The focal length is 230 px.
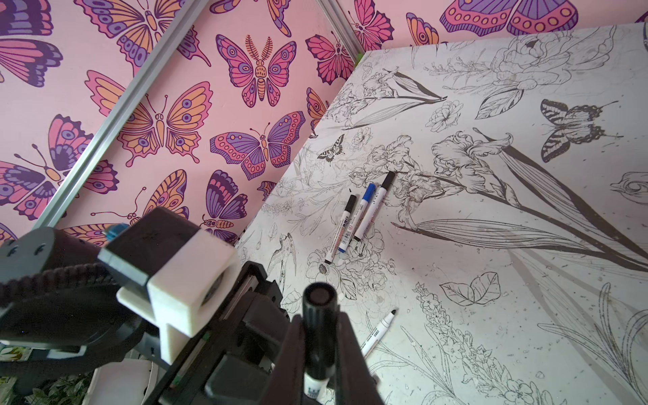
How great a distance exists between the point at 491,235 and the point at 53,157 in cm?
82.9

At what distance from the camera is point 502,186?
31.1cm

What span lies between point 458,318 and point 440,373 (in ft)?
0.208

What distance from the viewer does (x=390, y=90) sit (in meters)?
0.544

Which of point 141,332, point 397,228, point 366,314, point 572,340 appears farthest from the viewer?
point 397,228

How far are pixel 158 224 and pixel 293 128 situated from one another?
2.199 feet

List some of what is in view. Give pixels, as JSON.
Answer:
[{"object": "white barrel", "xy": [316, 383]}]

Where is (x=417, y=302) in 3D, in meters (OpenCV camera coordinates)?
(0.138, 0.138, 0.317)

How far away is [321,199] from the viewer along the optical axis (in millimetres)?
536

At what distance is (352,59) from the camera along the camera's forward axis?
0.742m

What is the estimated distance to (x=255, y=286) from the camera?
0.182 metres

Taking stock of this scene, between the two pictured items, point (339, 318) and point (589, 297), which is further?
point (589, 297)

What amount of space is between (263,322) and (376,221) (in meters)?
0.305

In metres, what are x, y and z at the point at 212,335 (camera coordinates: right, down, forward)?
(-0.066, 0.082, 0.144)

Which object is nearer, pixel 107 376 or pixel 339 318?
pixel 339 318

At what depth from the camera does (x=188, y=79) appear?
1.825ft

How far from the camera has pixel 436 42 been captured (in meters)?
0.528

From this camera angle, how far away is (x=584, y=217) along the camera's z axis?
0.818 feet
